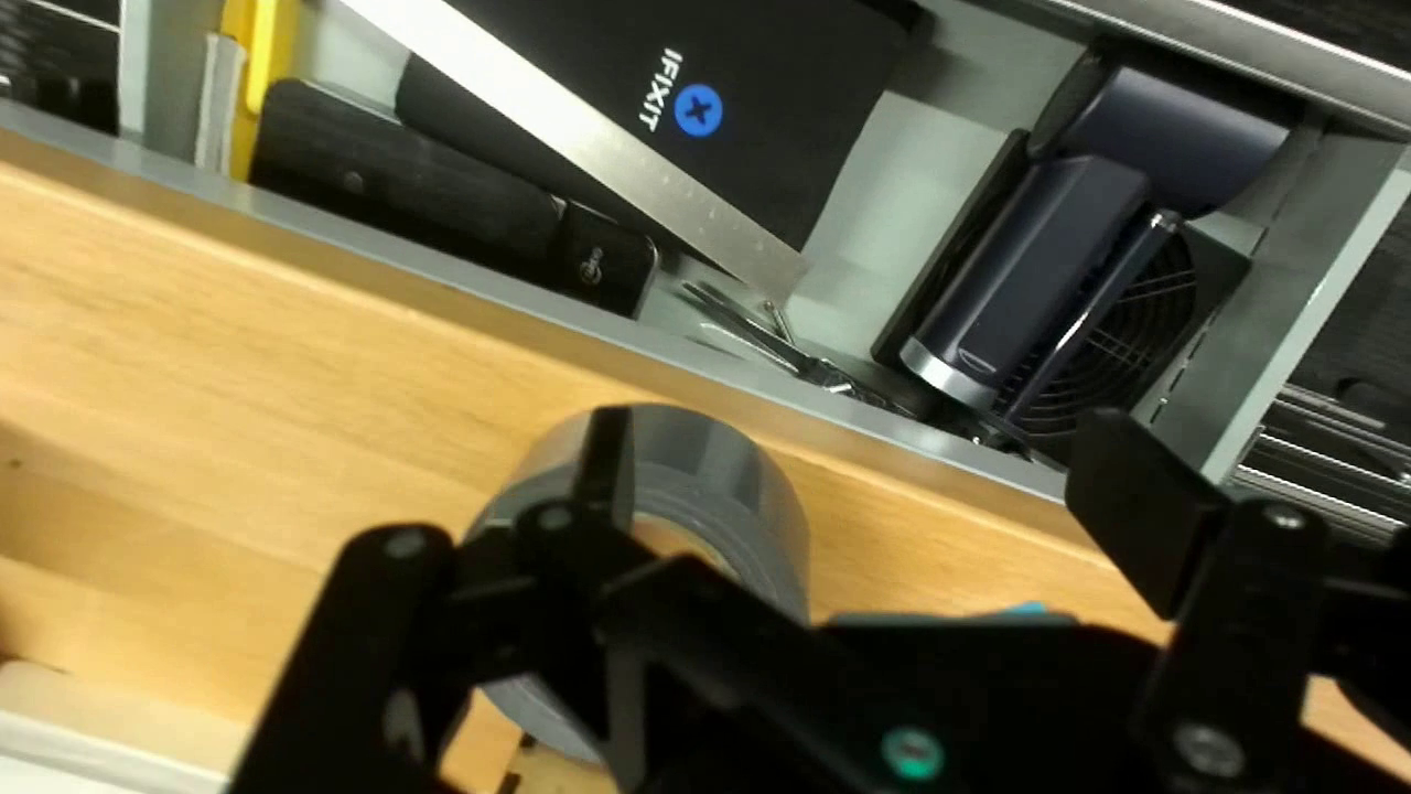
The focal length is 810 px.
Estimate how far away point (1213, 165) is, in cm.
33.1
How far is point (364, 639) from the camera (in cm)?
8.8
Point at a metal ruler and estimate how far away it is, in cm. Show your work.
Position in the image: (595, 130)
Edge pixels: (561, 155), (594, 108)
Apparent size = √((594 - 561)² + (155 - 108)²) = 57 px
Real size ≈ 2.6 cm
Depth = focal length · real size / apparent size = 810 · 2.6 / 57 = 36.9 cm
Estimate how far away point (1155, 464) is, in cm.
13.4
